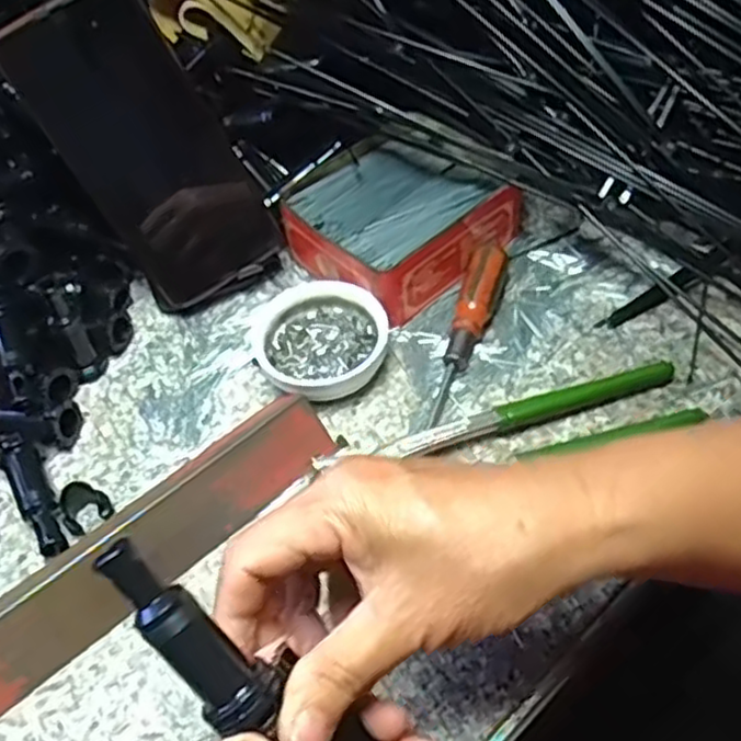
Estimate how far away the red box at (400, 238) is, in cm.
47.2
